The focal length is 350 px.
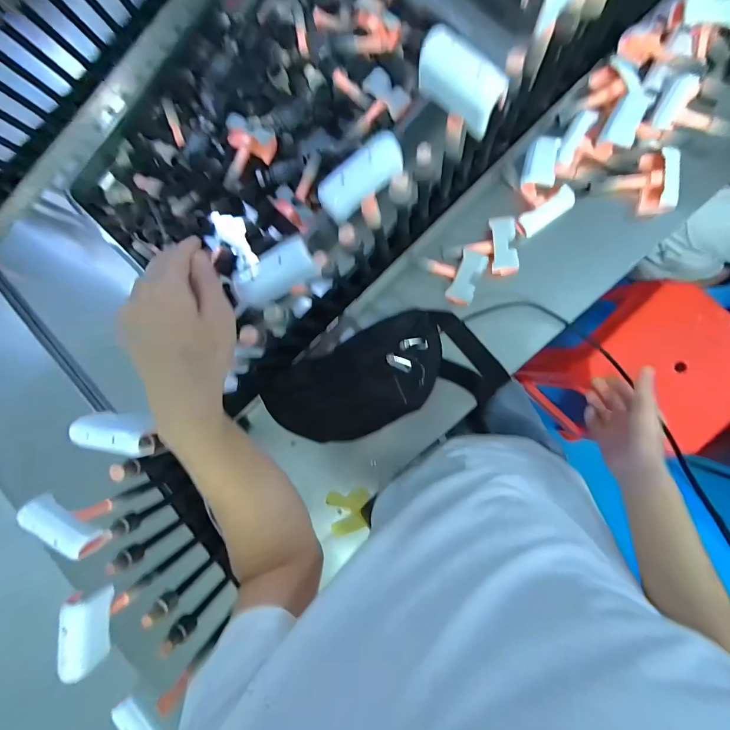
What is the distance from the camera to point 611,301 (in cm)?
84.5

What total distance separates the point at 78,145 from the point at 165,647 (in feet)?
2.79

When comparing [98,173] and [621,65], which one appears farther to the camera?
[98,173]

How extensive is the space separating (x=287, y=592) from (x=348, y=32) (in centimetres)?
76.5

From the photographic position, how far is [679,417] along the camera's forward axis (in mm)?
769

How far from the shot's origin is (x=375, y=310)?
56.6 cm

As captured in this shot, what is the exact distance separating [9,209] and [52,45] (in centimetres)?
30.1

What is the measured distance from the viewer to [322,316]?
54.4cm

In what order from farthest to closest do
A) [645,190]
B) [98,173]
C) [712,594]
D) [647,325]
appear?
[647,325]
[98,173]
[645,190]
[712,594]

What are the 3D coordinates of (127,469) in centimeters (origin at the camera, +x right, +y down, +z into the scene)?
(-28.7, 12.6, 42.4)

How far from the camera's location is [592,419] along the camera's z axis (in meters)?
0.50

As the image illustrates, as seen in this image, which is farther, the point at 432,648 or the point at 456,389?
the point at 456,389

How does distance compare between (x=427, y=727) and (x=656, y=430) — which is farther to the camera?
(x=656, y=430)

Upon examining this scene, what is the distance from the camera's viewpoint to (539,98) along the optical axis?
1.521 feet

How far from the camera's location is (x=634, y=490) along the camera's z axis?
1.383ft

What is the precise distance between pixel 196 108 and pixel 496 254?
55.6 cm

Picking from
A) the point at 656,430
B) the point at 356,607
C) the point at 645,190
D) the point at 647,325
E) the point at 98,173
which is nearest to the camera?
the point at 356,607

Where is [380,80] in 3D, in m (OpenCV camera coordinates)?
(0.024, -0.429, 0.530)

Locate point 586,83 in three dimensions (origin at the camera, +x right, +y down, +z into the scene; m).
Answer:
(0.314, -0.400, 0.499)

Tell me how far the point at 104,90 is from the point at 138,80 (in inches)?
2.45

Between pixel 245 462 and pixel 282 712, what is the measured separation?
165 millimetres

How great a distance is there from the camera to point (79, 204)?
601 mm

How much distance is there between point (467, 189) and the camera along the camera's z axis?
20.76 inches
